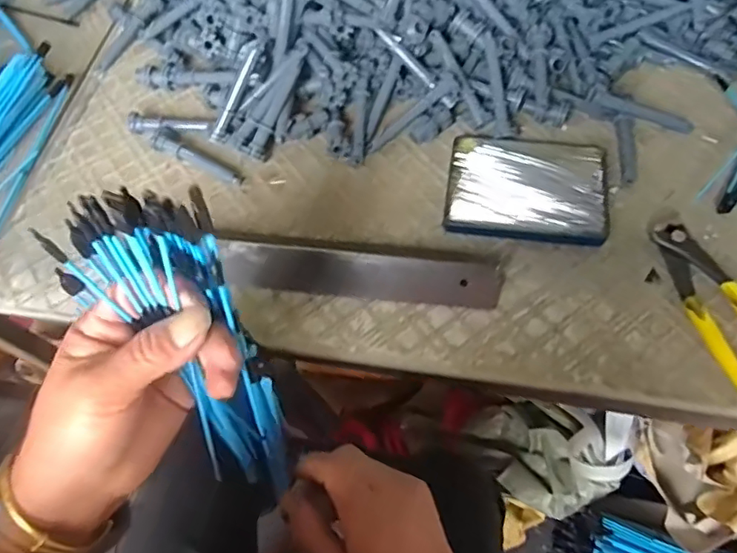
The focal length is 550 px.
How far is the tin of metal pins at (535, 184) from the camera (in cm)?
45.7
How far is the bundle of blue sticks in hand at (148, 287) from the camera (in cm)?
29.6
